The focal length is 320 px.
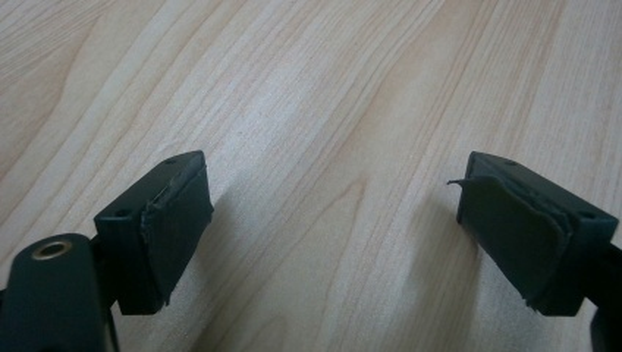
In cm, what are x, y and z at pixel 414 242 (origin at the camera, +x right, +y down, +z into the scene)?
(3.2, 2.1, 9.8)

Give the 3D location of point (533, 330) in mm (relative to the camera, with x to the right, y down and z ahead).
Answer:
(62, 43, 88)

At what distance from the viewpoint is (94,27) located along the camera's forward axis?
0.137 metres

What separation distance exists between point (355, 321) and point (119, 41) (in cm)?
14.2

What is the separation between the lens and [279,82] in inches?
4.86

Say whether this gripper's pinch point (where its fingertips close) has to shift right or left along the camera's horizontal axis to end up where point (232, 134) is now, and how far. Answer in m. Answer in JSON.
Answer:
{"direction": "left", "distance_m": 0.038}

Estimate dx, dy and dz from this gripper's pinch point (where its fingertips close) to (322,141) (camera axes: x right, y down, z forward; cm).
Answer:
(-0.6, -1.4, 0.1)

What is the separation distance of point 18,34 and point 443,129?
179 mm

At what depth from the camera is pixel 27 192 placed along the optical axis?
0.105 meters

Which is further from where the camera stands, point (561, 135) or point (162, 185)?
point (561, 135)

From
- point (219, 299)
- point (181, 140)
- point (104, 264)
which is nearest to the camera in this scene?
point (104, 264)

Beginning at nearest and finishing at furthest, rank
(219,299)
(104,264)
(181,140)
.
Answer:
(104,264), (219,299), (181,140)

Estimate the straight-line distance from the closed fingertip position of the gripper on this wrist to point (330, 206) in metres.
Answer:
0.012

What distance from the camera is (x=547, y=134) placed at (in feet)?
0.376

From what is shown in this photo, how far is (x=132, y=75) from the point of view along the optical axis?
125mm

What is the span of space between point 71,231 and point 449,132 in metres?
0.131

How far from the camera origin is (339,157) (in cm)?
11.0

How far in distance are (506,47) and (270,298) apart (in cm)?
13.5

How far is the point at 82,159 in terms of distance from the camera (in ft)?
0.360

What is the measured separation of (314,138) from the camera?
113 mm

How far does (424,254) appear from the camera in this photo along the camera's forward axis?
0.318ft

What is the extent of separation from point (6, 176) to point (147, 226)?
0.086 meters

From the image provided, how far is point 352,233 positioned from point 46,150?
0.110 meters

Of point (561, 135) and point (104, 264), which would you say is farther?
point (561, 135)

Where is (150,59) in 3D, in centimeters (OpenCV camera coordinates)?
(-6.5, -4.8, 12.9)

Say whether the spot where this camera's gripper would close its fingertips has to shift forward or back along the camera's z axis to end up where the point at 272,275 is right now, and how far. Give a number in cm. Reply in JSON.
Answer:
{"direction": "back", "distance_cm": 1.8}

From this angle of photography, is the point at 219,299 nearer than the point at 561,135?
Yes
